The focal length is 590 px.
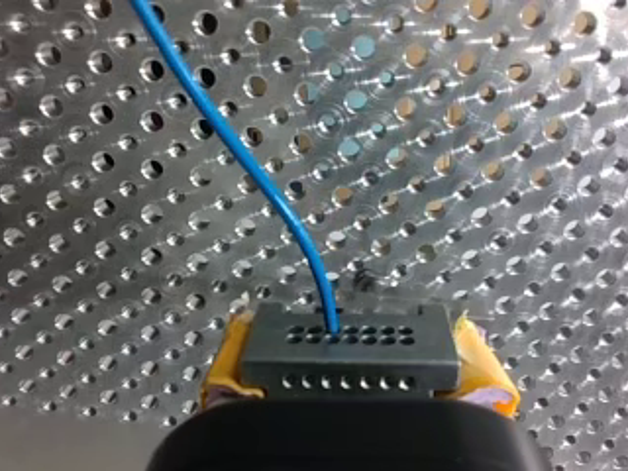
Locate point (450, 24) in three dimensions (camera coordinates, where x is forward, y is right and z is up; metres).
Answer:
(0.223, 0.051, 0.079)

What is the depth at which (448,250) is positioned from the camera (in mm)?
257

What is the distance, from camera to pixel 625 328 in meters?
0.27

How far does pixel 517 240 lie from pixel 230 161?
0.13 m

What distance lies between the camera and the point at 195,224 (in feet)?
0.86

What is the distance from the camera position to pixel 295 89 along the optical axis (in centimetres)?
23.6

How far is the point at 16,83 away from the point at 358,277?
0.525ft

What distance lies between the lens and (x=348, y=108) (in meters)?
0.24

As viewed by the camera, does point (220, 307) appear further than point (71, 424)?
No

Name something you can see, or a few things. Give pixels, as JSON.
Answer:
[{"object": "thin blue cable", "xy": [248, 161]}]

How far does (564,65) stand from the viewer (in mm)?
225

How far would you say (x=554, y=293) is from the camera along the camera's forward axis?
261 millimetres

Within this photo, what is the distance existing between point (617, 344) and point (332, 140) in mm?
163

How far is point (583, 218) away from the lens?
0.811 ft

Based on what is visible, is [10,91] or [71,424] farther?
[71,424]

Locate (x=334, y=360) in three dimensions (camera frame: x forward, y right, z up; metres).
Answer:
(0.107, 0.004, -0.023)

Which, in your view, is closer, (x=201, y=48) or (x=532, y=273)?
(x=201, y=48)

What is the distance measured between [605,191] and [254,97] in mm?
150
